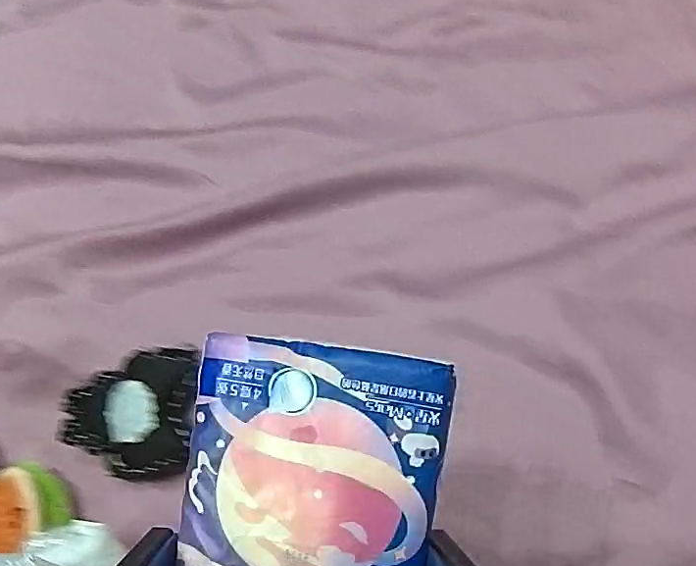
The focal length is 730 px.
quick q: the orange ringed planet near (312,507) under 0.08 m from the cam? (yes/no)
no

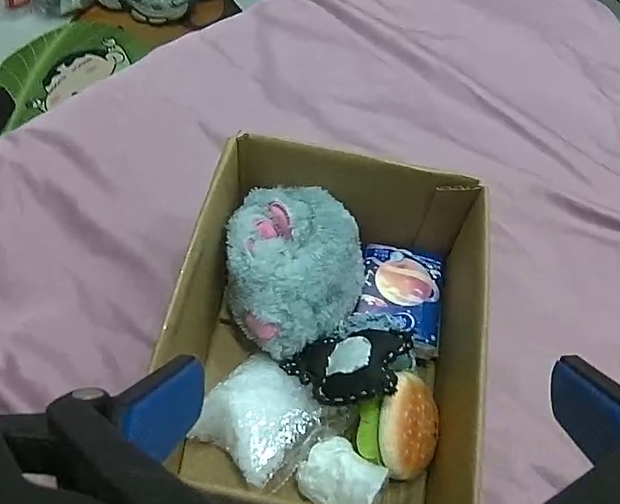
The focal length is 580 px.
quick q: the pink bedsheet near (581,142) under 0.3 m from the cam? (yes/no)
no

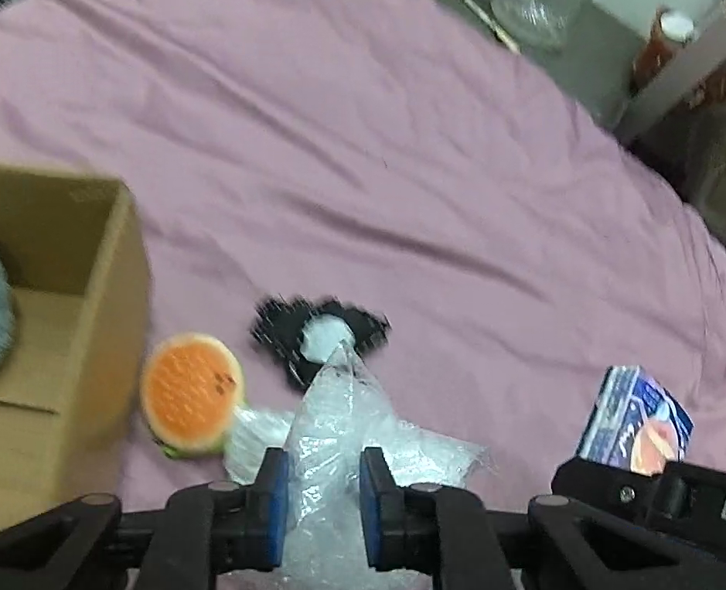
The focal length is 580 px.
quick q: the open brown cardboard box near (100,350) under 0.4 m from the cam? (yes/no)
yes

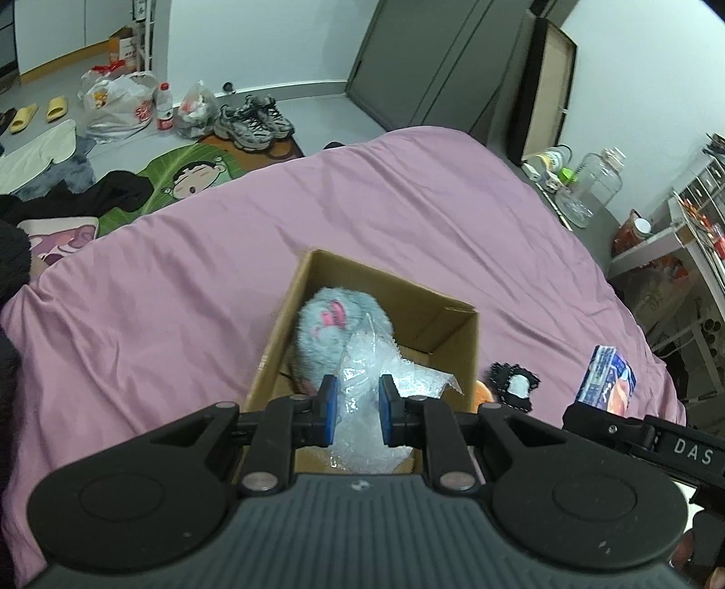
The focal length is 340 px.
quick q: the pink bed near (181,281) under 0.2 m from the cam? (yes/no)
no

